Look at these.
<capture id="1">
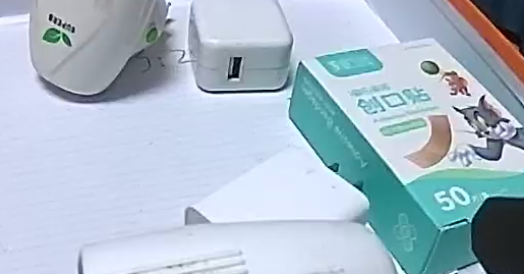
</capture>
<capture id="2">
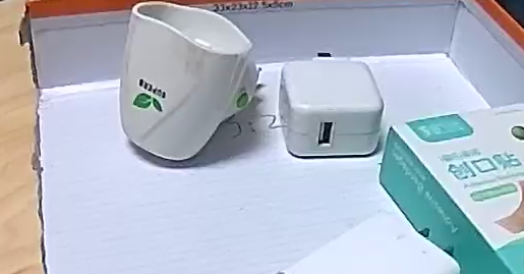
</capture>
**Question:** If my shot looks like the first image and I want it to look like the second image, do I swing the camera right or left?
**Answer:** left

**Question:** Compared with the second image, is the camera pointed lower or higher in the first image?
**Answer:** lower

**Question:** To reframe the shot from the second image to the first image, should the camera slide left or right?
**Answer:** right

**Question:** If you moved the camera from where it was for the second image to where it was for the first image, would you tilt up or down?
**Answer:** down

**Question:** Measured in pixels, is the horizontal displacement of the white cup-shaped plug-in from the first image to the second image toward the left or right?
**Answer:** right

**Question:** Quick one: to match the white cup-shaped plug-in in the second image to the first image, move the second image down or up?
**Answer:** up

